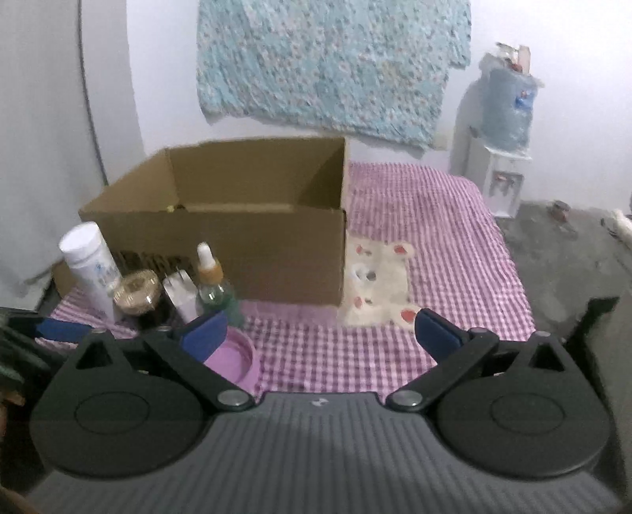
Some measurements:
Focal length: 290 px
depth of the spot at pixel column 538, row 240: 46.8 inches.
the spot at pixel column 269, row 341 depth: 11.2 inches.
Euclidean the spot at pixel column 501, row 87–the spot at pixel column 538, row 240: 30.6 inches.
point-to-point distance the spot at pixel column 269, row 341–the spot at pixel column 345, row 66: 53.1 inches.
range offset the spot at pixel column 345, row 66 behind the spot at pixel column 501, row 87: 8.9 inches.
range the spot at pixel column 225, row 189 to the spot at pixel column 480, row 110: 55.0 inches.
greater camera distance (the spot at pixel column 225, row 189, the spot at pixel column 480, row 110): The spot at pixel column 480, row 110.
